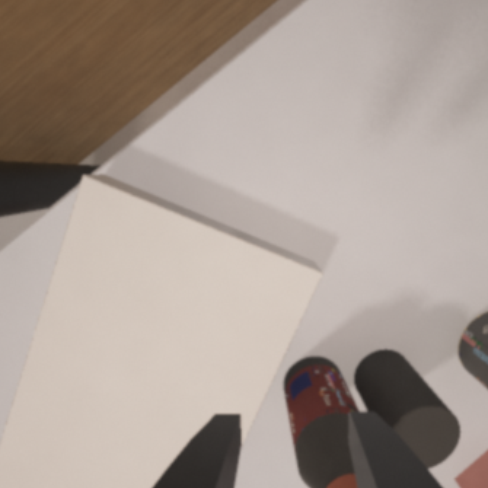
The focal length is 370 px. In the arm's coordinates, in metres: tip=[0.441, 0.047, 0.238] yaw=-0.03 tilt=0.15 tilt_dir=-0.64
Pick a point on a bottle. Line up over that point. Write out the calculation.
Bottle: pixel (325, 440)
Where the gripper would land: (268, 289)
Error right in the picture ≈ 0.028 m
Error up in the picture ≈ -0.077 m
Picture right, in the arm's axes = (cos(yaw), sin(yaw)) = (cos(-0.03), sin(-0.03)) = (1.000, -0.030)
Picture up, in the arm's axes = (-sin(yaw), cos(yaw)) = (0.030, 1.000)
Move = error right × picture right + error up × picture up = 0.028 × (1.000, -0.030) + (-0.077) × (0.030, 1.000) = (0.026, -0.078) m
Target = tip + move = (0.441, 0.047) + (0.026, -0.078) = (0.467, -0.031) m
Length of the move = √(0.026² + (-0.078)²) = 0.082 m
Lined up to begin with (within 0.02 m)? 0.082 ≥ 0.02, so no
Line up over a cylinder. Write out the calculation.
Cylinder: pixel (407, 405)
Where the gripper would land: (268, 289)
Error right in the picture ≈ 0.087 m
Error up in the picture ≈ -0.072 m
Picture right, in the arm's axes = (cos(yaw), sin(yaw)) = (cos(-0.03), sin(-0.03)) = (1.000, -0.030)
Picture up, in the arm's axes = (-sin(yaw), cos(yaw)) = (0.030, 1.000)
Move = error right × picture right + error up × picture up = 0.087 × (1.000, -0.030) + (-0.072) × (0.030, 1.000) = (0.085, -0.075) m
Target = tip + move = (0.441, 0.047) + (0.085, -0.075) = (0.526, -0.028) m
Length of the move = √(0.085² + (-0.075)²) = 0.113 m
Lined up to begin with (within 0.02 m)? 0.113 ≥ 0.02, so no
